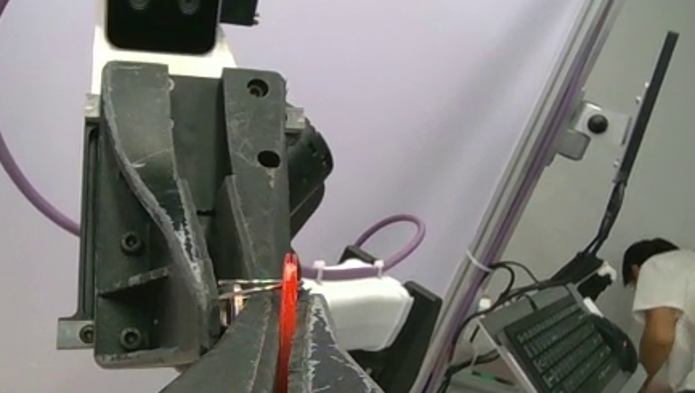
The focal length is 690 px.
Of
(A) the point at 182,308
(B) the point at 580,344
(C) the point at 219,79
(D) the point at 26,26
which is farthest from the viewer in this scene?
(B) the point at 580,344

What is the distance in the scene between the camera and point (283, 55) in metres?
0.758

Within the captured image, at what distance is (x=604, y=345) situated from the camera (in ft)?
3.354

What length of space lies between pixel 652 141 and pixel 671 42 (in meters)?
2.131

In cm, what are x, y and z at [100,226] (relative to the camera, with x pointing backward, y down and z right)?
(-22.7, 1.0, -8.2)

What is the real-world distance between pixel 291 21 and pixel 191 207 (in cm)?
58.4

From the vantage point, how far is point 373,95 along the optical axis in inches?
31.19

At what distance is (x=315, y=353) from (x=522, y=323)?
2.589ft

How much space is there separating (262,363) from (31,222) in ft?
2.452

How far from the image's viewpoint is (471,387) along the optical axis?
147.4cm

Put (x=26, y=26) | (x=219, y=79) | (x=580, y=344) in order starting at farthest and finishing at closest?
(x=580, y=344) > (x=26, y=26) > (x=219, y=79)

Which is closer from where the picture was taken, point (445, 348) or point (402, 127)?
point (402, 127)

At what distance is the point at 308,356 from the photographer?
0.103 meters

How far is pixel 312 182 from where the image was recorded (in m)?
0.353

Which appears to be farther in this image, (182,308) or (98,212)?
(98,212)

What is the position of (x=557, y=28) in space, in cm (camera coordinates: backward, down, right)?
(-81.2, -19.7, 24.5)

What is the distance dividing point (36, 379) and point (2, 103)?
0.337m

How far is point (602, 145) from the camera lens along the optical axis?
927 mm

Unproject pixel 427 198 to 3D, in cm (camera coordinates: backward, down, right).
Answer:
(-84.6, 0.2, 9.7)

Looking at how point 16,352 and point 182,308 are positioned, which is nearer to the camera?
point 182,308

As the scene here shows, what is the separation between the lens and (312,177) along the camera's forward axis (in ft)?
1.150

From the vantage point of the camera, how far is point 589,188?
2508 mm

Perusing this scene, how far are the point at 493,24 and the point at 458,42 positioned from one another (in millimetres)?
46
